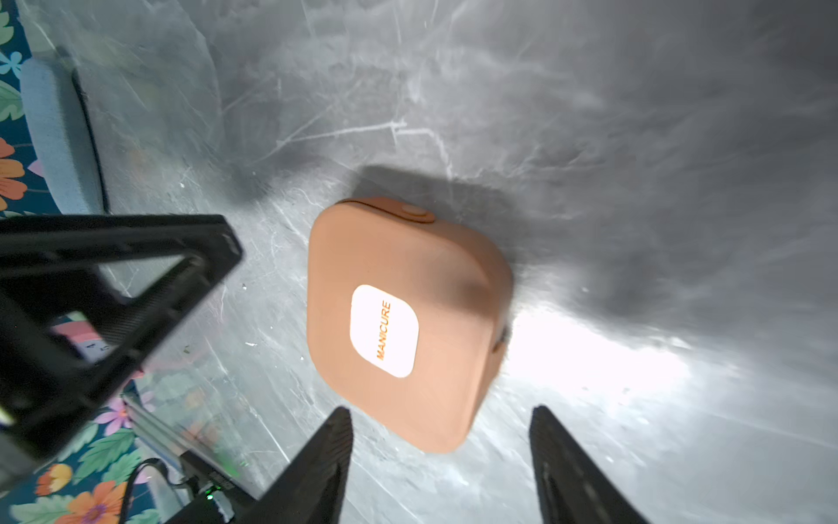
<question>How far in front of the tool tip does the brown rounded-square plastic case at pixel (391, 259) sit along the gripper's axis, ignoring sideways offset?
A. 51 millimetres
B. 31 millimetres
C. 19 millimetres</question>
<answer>A</answer>
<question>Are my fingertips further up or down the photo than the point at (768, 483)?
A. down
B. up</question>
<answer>B</answer>
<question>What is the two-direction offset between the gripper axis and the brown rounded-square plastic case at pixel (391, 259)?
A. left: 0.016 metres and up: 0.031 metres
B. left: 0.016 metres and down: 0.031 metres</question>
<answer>A</answer>
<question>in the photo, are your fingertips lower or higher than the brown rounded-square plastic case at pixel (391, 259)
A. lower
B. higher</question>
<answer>A</answer>
